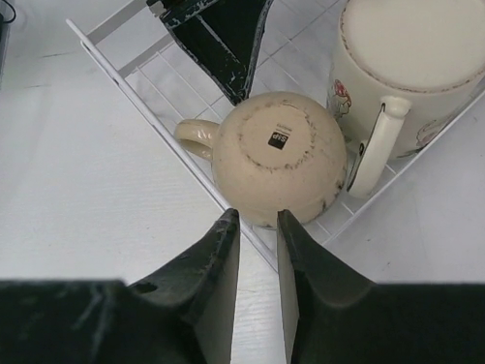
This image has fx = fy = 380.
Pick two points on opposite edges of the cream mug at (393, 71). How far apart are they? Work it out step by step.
Actual size ≈ 10.7 cm
Endpoints: (340, 18), (446, 124)
Size in the image = √((446 - 340)² + (124 - 18)²) = 150 px
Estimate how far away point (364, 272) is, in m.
0.345
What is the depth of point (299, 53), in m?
0.421
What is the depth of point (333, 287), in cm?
7.5
